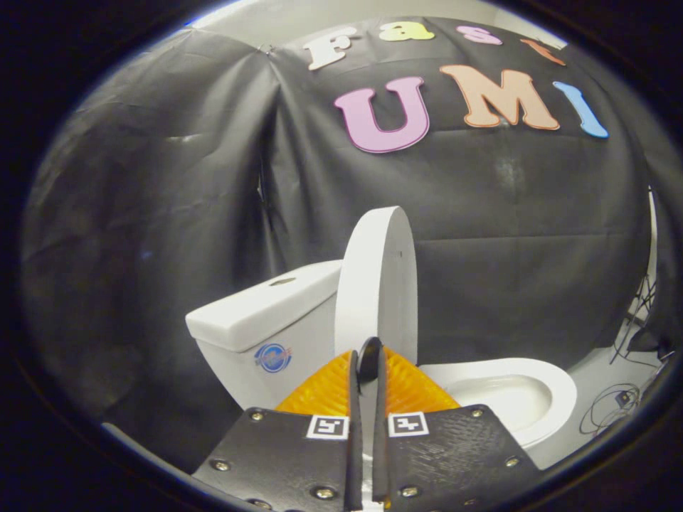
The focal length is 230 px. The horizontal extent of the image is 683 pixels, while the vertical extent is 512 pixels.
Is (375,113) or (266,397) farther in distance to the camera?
(375,113)

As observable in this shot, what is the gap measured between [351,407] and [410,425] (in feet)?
0.094

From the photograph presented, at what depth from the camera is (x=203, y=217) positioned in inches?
20.97

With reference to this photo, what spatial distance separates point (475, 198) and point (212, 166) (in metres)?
0.772

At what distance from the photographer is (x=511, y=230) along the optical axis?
54.4cm

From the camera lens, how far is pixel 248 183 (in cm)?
64.3

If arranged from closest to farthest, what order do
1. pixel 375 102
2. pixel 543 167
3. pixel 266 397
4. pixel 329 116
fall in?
pixel 266 397 → pixel 543 167 → pixel 375 102 → pixel 329 116

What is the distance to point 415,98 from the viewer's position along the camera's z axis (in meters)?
0.570

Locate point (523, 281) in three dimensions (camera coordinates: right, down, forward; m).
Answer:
(0.545, 0.085, 0.542)

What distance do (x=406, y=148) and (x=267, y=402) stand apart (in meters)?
0.792

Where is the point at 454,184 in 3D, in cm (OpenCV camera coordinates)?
(32.8, -25.0, 60.7)

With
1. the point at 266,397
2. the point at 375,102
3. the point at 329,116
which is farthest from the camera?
the point at 329,116

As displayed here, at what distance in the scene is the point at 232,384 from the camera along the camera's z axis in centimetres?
23.7

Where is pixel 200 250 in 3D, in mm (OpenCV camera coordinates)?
(-362, -19, 520)

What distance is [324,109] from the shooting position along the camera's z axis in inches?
28.87

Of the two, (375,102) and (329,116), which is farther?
(329,116)

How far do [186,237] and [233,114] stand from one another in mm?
501

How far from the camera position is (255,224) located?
0.666 m

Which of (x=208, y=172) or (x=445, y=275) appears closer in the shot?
(x=208, y=172)

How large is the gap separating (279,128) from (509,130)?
0.780 meters

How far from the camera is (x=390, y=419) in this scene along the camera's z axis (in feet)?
0.207

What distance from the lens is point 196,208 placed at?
522 mm

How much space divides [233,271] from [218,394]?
1.331 ft
